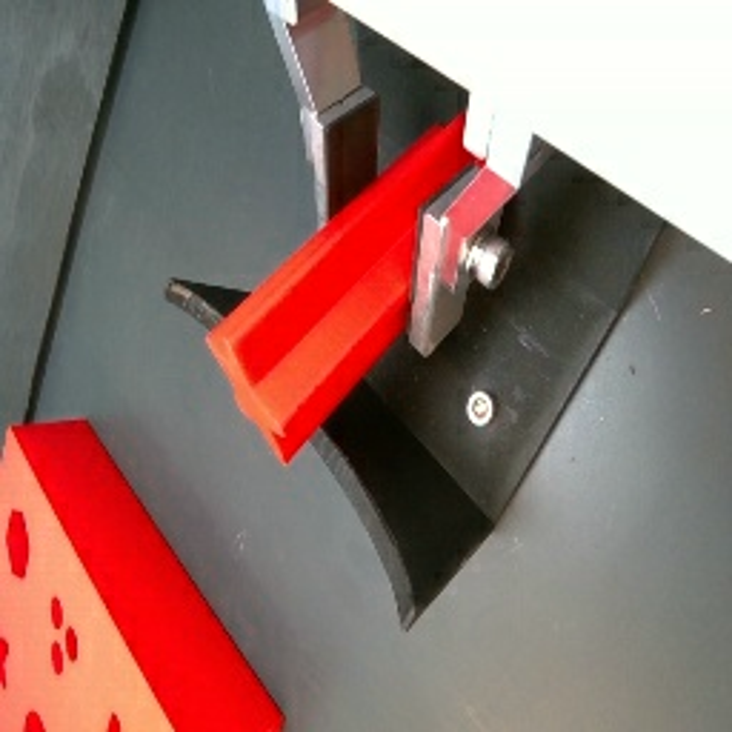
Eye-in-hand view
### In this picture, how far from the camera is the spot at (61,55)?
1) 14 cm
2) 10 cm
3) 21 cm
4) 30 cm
4) 30 cm

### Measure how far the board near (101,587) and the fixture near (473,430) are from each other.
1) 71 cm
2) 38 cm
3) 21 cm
3) 21 cm

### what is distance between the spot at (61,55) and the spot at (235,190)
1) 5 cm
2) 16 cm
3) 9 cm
2) 16 cm

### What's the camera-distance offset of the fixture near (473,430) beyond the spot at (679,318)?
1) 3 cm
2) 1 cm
1) 3 cm

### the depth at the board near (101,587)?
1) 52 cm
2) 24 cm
2) 24 cm

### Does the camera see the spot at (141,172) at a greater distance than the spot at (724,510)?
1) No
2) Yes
2) Yes

